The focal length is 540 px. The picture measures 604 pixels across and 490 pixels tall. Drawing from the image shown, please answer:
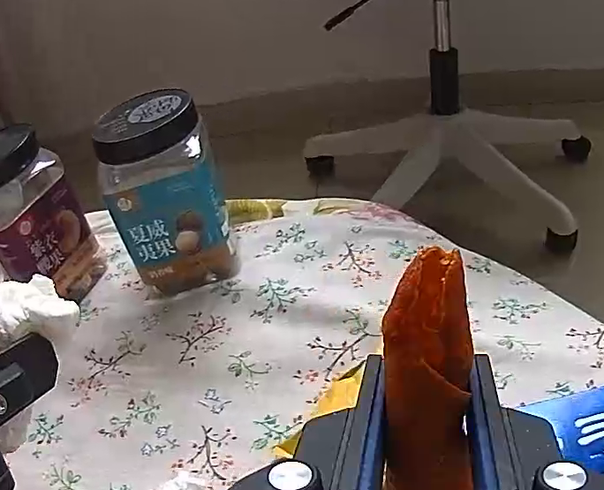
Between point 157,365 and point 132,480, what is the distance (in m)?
0.103

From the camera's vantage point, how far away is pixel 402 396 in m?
0.103

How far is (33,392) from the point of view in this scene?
0.154 meters

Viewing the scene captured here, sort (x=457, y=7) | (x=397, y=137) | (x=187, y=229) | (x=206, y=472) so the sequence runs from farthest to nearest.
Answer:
(x=457, y=7), (x=397, y=137), (x=187, y=229), (x=206, y=472)

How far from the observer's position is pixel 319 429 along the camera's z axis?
0.097 m

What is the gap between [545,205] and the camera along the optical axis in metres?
0.781

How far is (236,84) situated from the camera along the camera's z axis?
1328 mm

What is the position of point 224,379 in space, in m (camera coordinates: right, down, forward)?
(-0.061, 0.100, 0.402)

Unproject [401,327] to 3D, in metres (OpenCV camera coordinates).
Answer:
(0.020, 0.017, 0.107)

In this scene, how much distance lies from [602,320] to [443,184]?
0.429m

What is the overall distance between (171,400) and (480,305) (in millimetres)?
265

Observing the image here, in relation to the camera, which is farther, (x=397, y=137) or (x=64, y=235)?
(x=397, y=137)

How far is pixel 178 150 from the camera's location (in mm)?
422

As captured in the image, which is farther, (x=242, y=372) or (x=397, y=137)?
(x=397, y=137)

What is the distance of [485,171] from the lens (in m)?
0.859

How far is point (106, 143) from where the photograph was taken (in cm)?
40.9

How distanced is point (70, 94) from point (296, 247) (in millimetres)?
1141

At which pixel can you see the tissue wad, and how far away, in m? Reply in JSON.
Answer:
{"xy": [14, 311], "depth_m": 0.158}

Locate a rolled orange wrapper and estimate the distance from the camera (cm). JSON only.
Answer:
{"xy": [428, 411], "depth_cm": 10.1}
